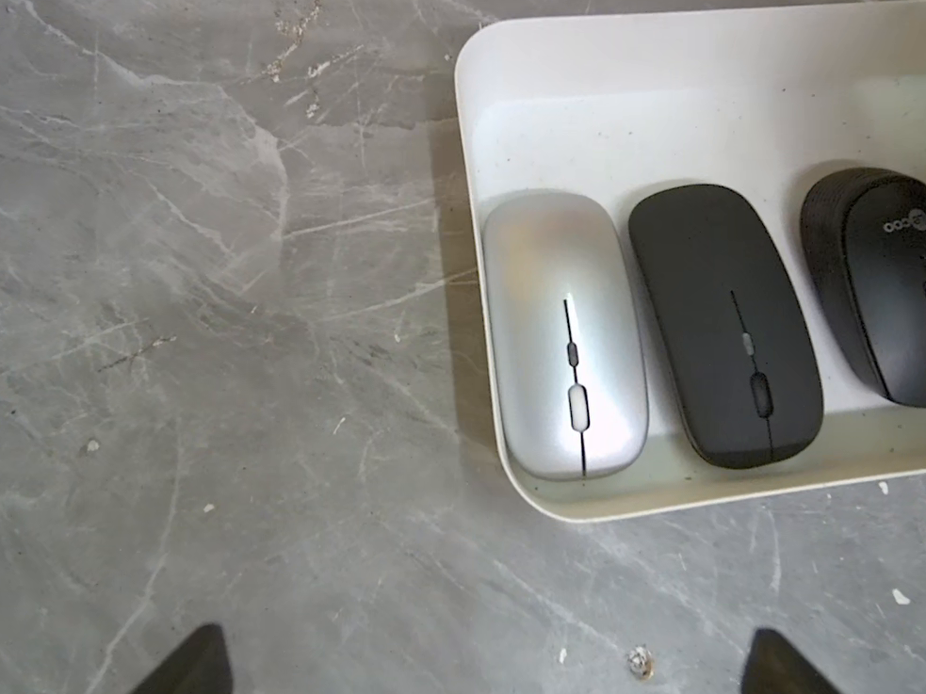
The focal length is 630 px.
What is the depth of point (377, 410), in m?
0.250
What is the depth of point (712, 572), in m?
0.239
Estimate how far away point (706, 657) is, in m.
0.230
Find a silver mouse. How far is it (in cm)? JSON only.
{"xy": [557, 278], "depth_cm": 24.6}
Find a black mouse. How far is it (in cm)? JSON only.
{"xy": [713, 273], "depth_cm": 25.1}
